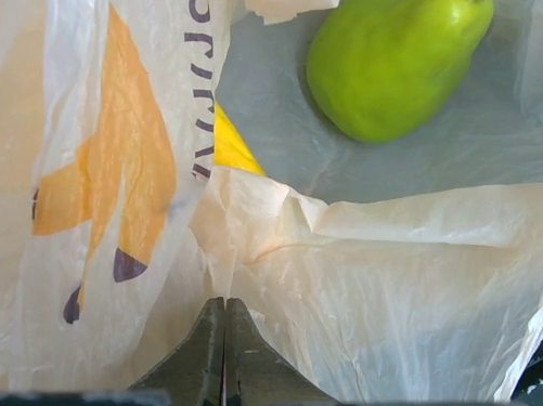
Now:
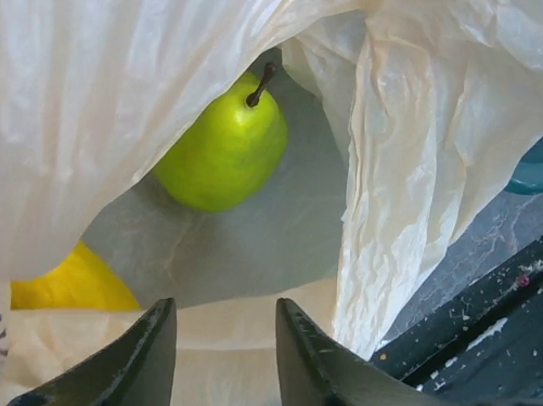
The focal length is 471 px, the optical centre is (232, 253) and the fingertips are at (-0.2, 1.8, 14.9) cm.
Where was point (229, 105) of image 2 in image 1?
out of view
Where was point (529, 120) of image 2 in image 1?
out of view
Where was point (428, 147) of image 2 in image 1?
out of view
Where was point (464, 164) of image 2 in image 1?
out of view
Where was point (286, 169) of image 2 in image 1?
[447, 108]
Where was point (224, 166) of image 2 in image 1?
[416, 76]
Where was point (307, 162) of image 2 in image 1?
[472, 102]
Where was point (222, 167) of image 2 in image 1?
[413, 77]
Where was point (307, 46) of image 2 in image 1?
out of view
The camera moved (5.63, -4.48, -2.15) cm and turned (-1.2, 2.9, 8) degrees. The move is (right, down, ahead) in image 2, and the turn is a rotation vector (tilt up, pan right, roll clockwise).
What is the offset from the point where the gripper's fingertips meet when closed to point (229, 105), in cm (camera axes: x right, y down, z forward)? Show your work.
In image 1: out of view, so can't triangulate
Depth by eye ≈ 18.7 cm
Right of the camera = (x - centre x) * depth / focal length = (229 - 232) * 18.7 / 471 = -0.1 cm
Down from the camera = (y - centre y) * depth / focal length = (105 - 253) * 18.7 / 471 = -5.9 cm
From the fingertips = (right, down, depth) - fingertips = (-0.1, -5.9, 18.7) - (-0.2, 1.8, 14.9) = (0.1, -7.7, 3.8) cm
If I closed now, would that point be between the fingertips? no
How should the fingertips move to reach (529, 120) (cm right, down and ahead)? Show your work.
In image 1: out of view, so can't triangulate
Depth by eye ≈ 15.6 cm
Right of the camera ≈ 10.0 cm
Down from the camera ≈ -4.5 cm
From the fingertips = (right, down, depth) - fingertips = (10.0, -4.5, 15.6) - (-0.2, 1.8, 14.9) = (10.2, -6.3, 0.7) cm
If I closed now, would that point be between the fingertips? no
